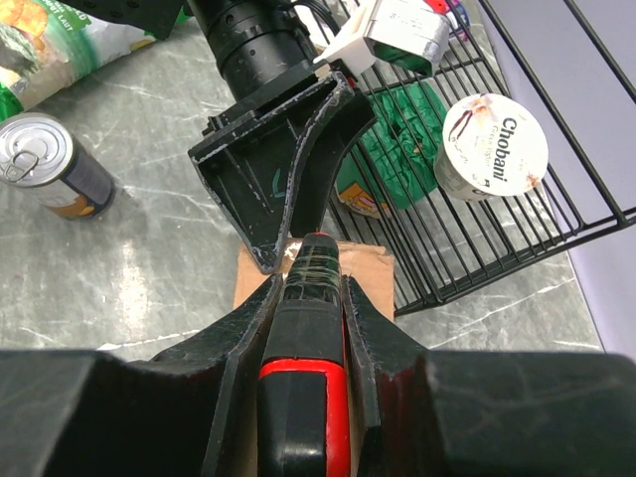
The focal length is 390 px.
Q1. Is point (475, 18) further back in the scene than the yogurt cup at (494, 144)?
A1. Yes

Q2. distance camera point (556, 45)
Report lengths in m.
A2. 0.516m

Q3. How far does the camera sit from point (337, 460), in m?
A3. 0.076m

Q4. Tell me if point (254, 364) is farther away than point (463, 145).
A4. No

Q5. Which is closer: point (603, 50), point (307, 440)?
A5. Point (307, 440)

